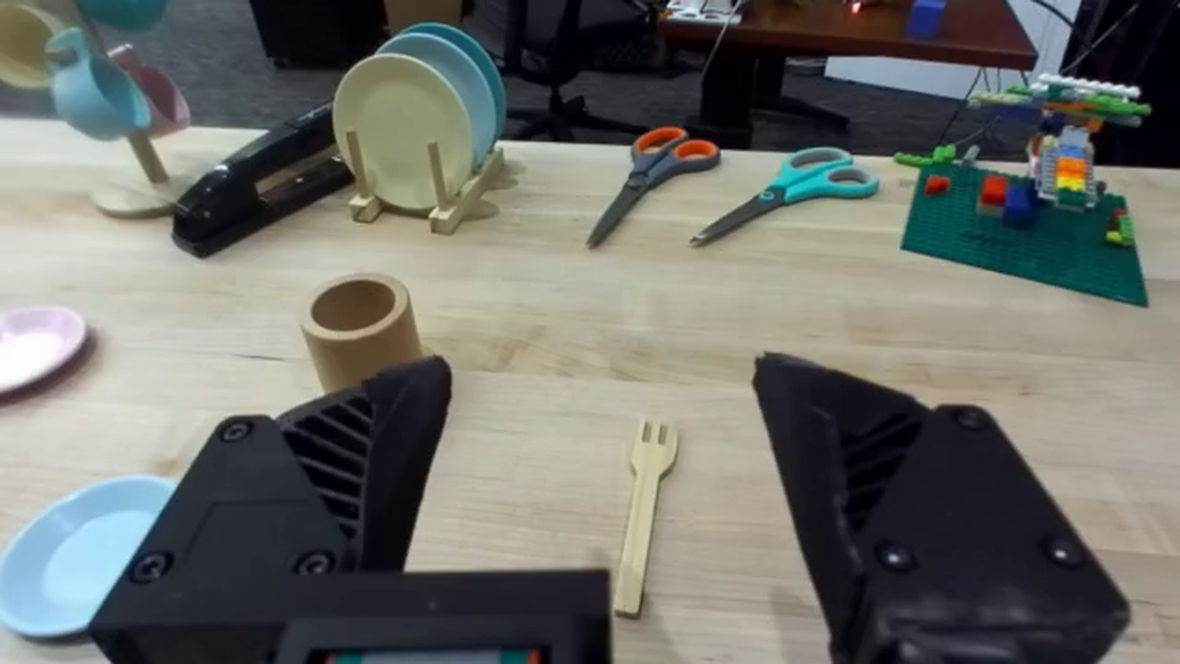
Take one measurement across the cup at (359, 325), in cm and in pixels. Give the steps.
Physical size ~ 5.7 cm
Edges: (306, 346), (411, 306)
Size in pixels = sqrt((411 - 306)**2 + (346 - 306)**2) = 112 px
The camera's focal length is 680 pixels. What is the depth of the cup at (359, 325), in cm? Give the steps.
Distance = focal length * physical size / size in pixels = 680 * 5.7 / 112 = 34.6 cm
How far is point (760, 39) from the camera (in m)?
1.249
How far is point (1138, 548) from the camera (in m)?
0.319
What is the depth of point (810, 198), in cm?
56.5
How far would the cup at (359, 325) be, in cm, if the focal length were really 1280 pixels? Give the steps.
Distance = focal length * physical size / size in pixels = 1280 * 5.7 / 112 = 65.1 cm
